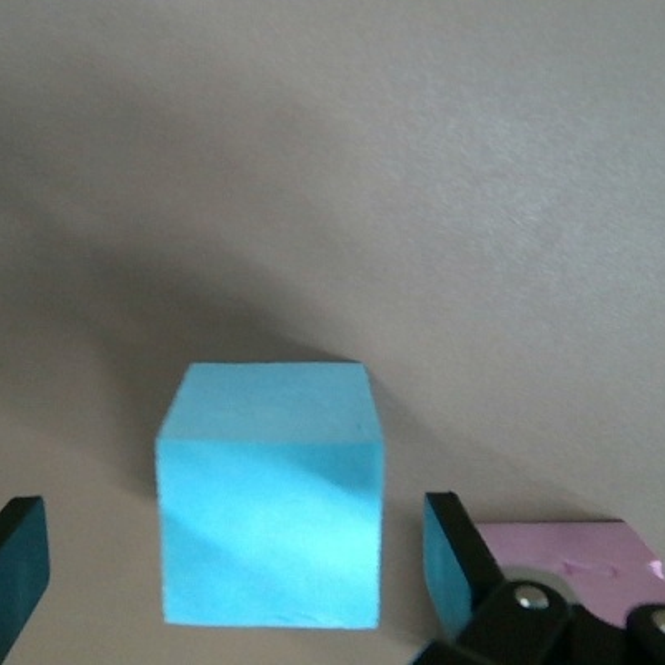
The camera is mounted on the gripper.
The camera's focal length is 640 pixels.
What is the two-direction offset between the gripper axis and the blue block at (269, 448) (millimeters)?

right 8 mm, then up 12 mm

What's the along-axis gap between the gripper tips and the blue block at (269, 448) (millimeters)?

6 mm

